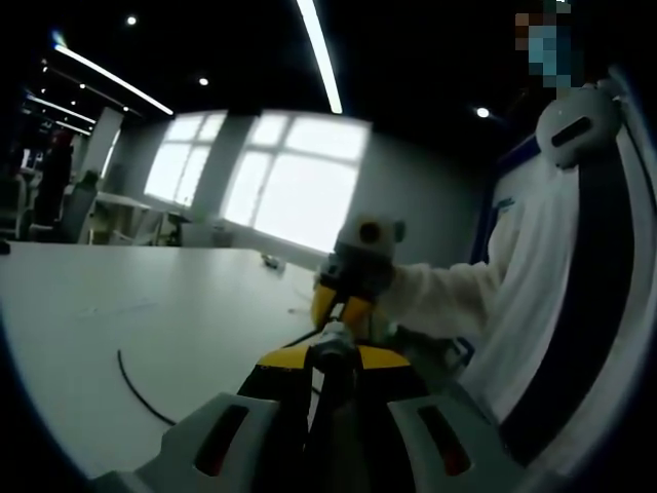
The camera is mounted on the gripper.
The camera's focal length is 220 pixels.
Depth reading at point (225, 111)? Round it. 2.7 metres
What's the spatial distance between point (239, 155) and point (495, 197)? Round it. 3.3 metres
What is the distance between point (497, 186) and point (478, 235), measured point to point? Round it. 0.6 metres
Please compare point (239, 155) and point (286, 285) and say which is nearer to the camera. point (286, 285)
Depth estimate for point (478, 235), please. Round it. 2.1 metres
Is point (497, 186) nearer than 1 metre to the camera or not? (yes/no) no
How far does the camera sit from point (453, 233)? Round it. 2.2 metres
